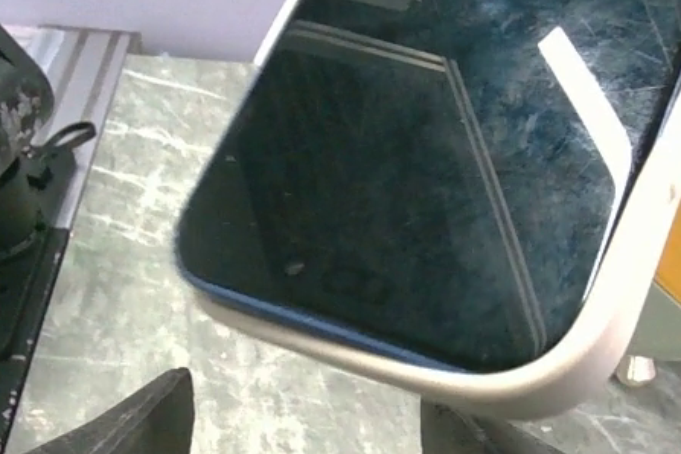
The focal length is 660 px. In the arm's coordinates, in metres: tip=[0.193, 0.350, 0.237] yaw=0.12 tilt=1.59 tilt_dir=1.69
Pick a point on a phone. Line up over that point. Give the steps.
Phone: pixel (413, 192)
Where the gripper would land: (307, 387)
Offset right in the picture: about 0.010 m
Offset up in the picture: about -0.012 m, ignoring height (the point only appears above the landing spot because of the viewpoint)
Picture right, in the arm's axes = (cos(yaw), sin(yaw)) = (cos(0.12), sin(0.12)) = (0.993, 0.120)
Picture up, in the arm's axes = (-sin(yaw), cos(yaw)) = (-0.120, 0.993)
Move = offset right * picture right + offset up * picture up = 0.010 * (0.993, 0.120) + (-0.012) * (-0.120, 0.993) = (0.011, -0.011) m
Goal = tip + move = (0.193, 0.350) + (0.011, -0.011) = (0.204, 0.339) m
Distance to move = sqrt(0.011^2 + (-0.011)^2) = 0.016 m
Lined up before moving (within 0.02 m)? 0.016 < 0.02, so yes
